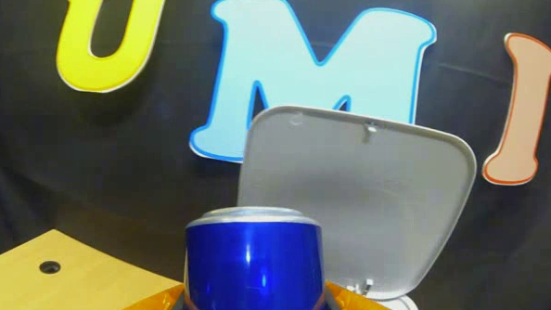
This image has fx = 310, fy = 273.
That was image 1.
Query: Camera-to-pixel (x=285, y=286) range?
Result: roughly 4.0in
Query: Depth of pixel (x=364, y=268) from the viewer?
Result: roughly 8.5in
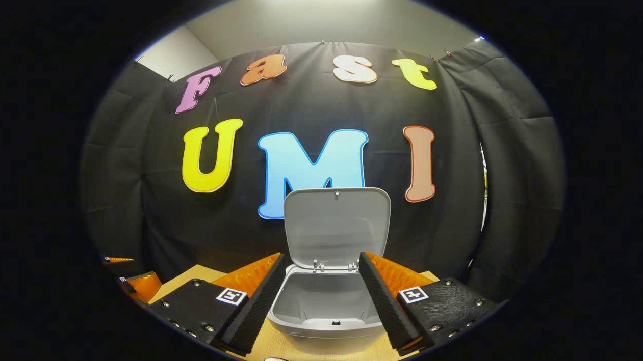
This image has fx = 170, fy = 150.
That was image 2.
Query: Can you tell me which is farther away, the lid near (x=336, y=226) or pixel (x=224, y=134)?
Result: pixel (x=224, y=134)
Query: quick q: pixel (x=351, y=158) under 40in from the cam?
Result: yes
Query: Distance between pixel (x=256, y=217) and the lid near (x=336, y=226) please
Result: roughly 12.2in
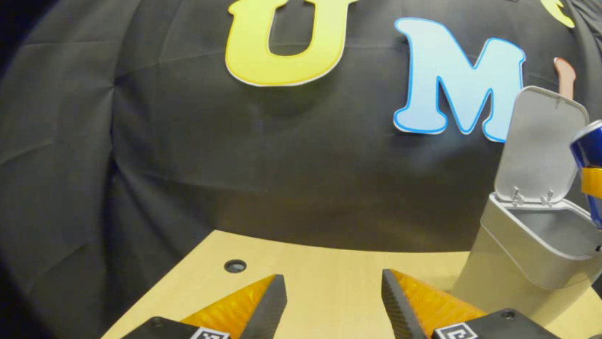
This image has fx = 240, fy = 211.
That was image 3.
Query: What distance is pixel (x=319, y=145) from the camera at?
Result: roughly 19.8in
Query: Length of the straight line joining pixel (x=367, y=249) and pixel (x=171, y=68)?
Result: roughly 31.2in
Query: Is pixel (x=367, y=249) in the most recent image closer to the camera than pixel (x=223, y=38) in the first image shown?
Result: no
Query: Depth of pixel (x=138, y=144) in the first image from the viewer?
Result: roughly 17.9in
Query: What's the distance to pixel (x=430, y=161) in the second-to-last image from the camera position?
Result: roughly 18.5in
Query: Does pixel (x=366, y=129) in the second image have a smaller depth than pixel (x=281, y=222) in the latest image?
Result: yes
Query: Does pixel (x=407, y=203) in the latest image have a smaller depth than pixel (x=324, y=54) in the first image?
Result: no
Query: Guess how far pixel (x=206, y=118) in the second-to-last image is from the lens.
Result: roughly 18.5in
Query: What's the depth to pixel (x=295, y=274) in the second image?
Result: roughly 9.4in
